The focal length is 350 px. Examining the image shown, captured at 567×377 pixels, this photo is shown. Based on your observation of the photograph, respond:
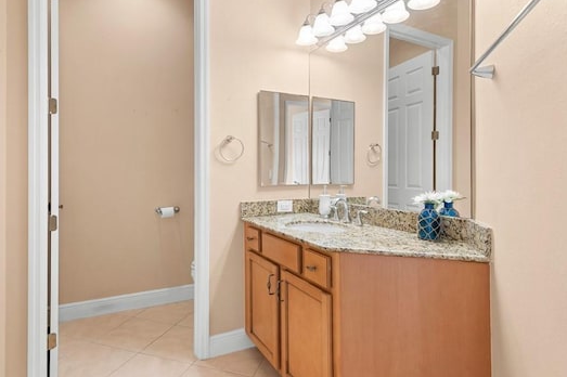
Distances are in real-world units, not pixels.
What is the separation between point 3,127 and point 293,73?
168 cm

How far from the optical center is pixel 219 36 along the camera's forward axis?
6.94 feet

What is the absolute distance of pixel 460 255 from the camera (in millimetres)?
1317

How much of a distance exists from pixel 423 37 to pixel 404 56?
0.13 m

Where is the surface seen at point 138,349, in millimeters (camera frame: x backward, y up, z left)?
(-2213, -1020, 924)

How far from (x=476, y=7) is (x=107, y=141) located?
8.48ft

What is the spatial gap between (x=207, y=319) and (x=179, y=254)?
105 centimetres

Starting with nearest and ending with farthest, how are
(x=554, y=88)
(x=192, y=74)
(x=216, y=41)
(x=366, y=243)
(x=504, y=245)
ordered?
(x=554, y=88) < (x=504, y=245) < (x=366, y=243) < (x=216, y=41) < (x=192, y=74)

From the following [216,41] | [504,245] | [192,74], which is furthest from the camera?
[192,74]

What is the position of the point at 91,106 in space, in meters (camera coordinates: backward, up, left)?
(-2.64, 0.64, 1.50)

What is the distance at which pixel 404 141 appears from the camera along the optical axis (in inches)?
71.9

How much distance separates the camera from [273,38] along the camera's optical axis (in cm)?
231

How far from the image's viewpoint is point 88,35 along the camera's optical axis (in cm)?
261

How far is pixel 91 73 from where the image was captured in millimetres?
2632

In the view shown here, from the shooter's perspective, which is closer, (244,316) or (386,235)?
(386,235)

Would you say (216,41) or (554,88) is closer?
(554,88)

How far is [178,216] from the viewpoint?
9.97 ft

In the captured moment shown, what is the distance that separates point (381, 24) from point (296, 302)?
1.56 meters

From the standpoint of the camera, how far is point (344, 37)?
2201mm

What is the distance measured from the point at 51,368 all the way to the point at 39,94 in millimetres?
1435

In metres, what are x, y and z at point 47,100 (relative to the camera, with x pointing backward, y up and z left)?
(-1.71, 0.45, 1.20)

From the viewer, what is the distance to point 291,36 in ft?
7.83

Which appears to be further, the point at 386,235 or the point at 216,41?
the point at 216,41
